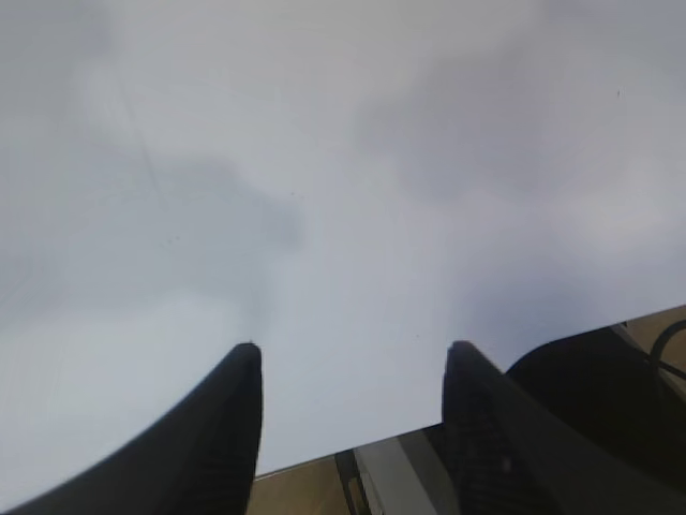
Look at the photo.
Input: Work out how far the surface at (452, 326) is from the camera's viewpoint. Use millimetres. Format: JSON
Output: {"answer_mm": 255}
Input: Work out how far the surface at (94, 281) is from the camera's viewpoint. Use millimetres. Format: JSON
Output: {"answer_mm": 234}
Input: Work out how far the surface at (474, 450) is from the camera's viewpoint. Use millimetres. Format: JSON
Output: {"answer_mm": 98}
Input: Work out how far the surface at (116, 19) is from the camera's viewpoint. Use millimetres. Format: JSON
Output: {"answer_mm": 227}
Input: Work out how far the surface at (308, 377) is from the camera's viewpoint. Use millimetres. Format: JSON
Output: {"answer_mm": 249}
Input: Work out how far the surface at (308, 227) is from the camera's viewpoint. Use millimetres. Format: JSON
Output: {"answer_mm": 243}
